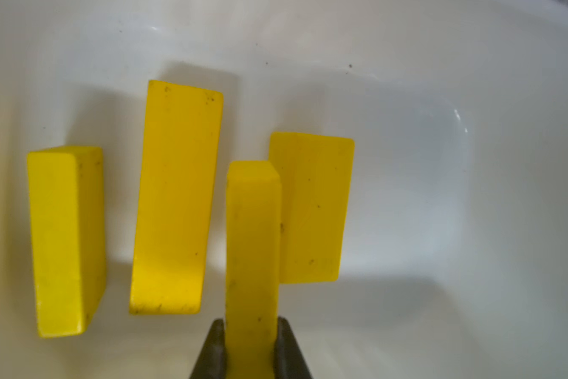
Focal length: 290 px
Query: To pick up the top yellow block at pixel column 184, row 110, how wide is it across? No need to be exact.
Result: 3 cm
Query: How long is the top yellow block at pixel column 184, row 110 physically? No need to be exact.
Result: 9 cm
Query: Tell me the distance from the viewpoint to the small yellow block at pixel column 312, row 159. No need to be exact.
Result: 11 cm
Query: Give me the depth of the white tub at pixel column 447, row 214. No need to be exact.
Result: 17 cm
